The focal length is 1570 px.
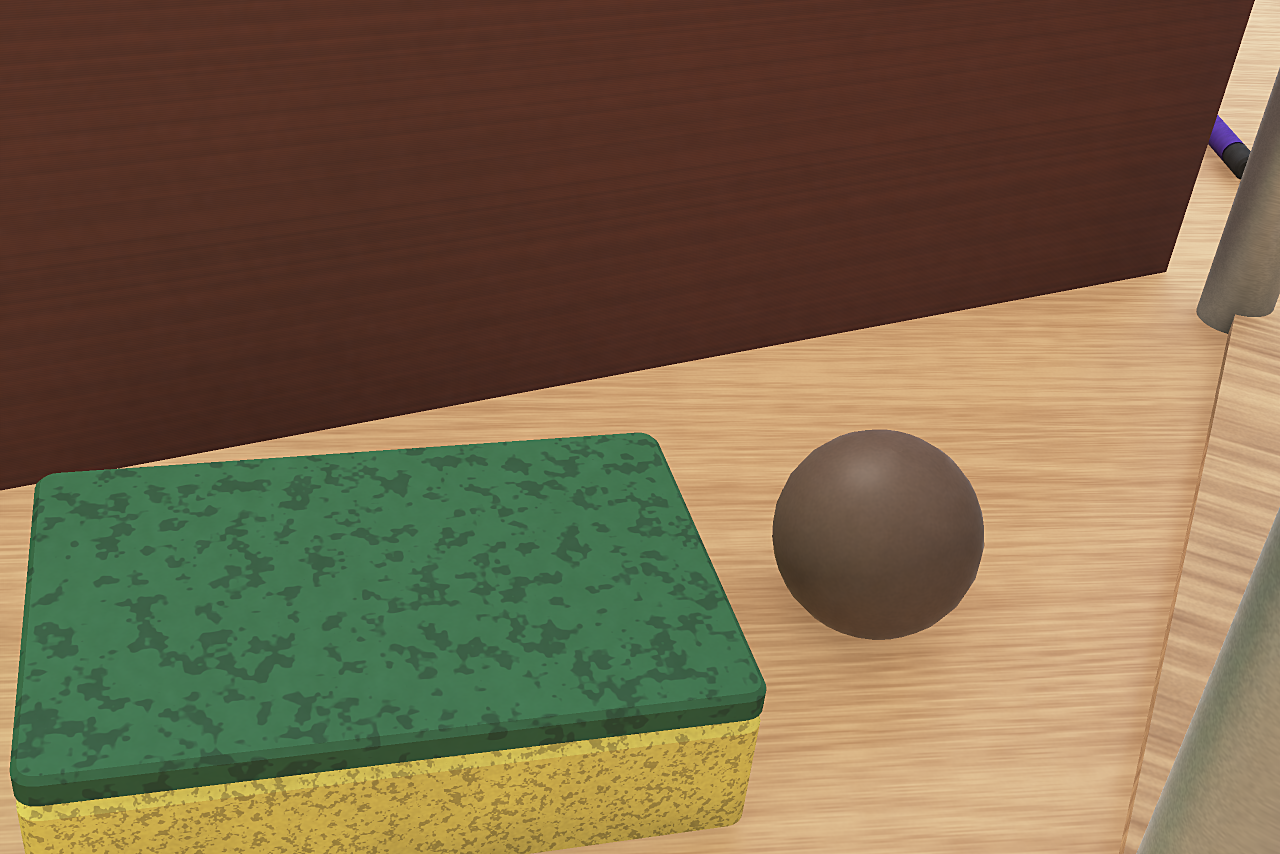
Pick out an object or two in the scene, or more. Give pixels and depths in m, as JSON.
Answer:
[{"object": "sponge", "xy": [378, 656], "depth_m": 0.242}]

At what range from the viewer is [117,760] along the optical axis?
0.721 ft

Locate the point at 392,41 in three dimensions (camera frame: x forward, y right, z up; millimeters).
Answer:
(299, -47, 74)

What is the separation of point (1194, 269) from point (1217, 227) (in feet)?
0.107

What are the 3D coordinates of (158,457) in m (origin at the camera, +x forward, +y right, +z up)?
(0.328, -0.101, -0.006)

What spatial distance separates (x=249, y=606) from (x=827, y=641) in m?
0.112

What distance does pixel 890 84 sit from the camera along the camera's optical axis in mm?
360

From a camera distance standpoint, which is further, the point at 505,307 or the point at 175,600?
the point at 505,307

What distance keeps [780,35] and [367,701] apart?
0.586 feet

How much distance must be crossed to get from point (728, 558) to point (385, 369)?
8.6 cm

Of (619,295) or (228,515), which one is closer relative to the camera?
(228,515)

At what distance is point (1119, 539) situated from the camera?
33.8cm

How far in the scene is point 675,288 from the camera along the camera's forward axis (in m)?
0.365

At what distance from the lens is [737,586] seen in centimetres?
31.3

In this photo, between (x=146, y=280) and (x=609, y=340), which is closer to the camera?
(x=146, y=280)

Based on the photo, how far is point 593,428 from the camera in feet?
1.158

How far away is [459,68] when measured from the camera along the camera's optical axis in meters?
0.309

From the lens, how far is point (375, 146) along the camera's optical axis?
1.017ft
